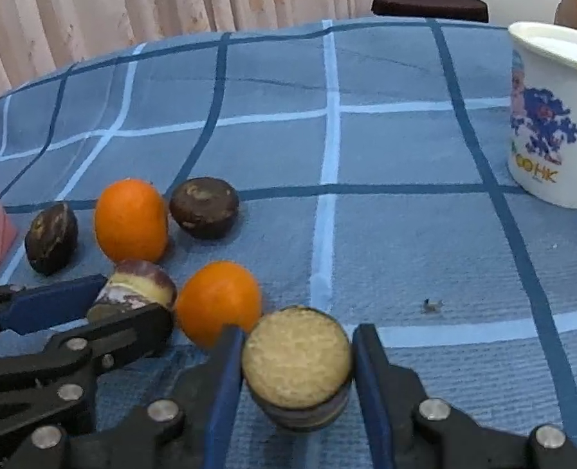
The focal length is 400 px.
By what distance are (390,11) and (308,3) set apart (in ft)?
1.42

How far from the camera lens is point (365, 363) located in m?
0.10

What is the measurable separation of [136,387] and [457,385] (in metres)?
0.13

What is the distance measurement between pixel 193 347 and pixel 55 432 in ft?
0.34

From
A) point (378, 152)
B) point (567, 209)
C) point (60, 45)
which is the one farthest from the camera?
point (60, 45)

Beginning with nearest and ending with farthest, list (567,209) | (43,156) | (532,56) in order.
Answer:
(532,56) < (567,209) < (43,156)

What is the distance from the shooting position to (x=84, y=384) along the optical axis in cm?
9.5

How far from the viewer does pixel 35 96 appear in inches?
15.64

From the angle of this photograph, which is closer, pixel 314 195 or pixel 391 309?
pixel 391 309

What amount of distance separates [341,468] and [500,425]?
0.06 m

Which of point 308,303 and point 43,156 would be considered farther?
point 43,156

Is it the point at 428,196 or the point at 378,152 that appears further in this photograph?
the point at 378,152

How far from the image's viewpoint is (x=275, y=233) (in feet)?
0.70

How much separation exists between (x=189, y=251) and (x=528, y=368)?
17.8 centimetres

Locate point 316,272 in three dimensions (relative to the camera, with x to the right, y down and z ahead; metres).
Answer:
(0.013, 0.018, 0.187)

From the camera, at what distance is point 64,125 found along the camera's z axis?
375 millimetres

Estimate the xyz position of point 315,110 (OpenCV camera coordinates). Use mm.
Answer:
(22, -102, 312)

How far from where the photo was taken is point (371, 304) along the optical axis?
169 millimetres

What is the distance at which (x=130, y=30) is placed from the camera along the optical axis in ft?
3.72

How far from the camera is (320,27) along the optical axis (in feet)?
1.15

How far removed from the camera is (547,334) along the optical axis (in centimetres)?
14.2

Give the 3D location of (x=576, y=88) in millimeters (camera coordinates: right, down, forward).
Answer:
(146, -75, 151)

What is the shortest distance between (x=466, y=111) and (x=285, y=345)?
259 millimetres
